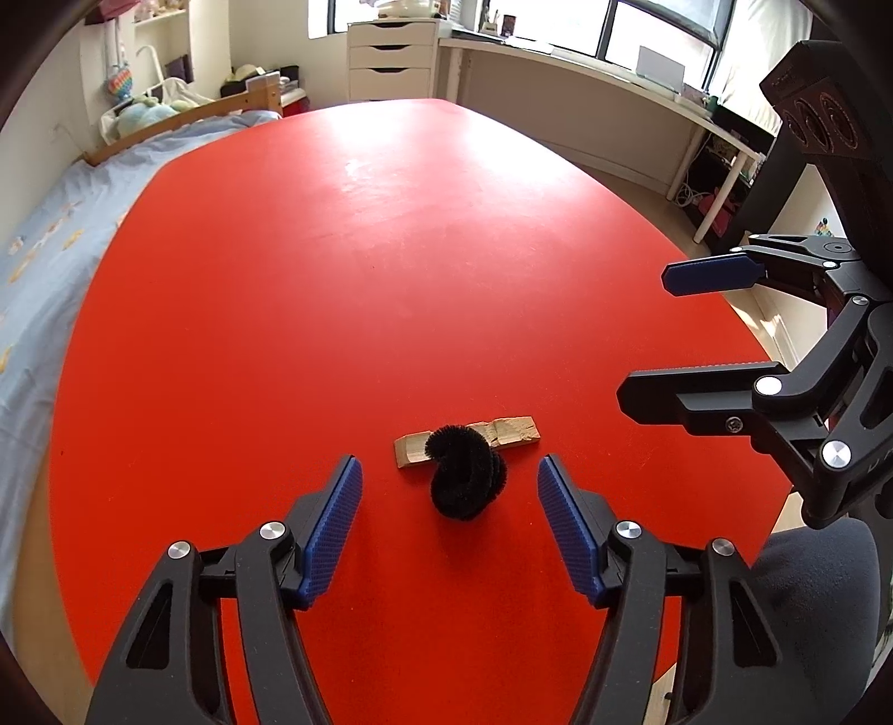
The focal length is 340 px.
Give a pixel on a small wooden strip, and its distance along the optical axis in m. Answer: (510, 431), 0.14 m
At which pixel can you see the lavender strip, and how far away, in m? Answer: I don't see any lavender strip in this image.
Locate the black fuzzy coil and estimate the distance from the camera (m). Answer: (466, 479), 0.11 m
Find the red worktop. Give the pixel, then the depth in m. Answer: (334, 267), 0.19 m
